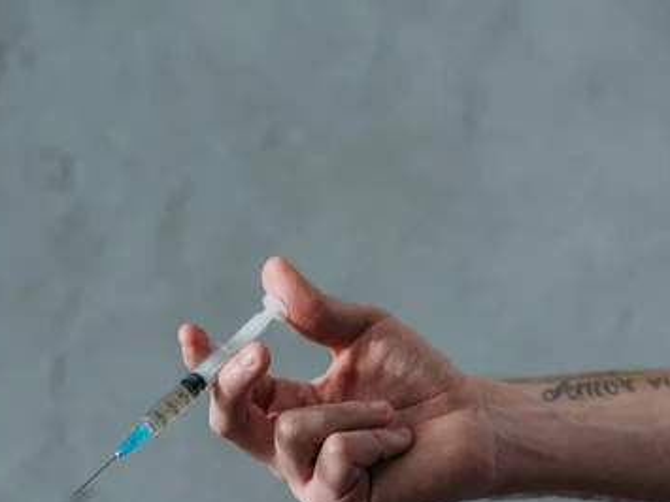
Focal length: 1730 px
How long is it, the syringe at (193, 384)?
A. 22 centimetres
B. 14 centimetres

B

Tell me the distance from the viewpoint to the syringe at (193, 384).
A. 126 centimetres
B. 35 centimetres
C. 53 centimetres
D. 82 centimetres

D

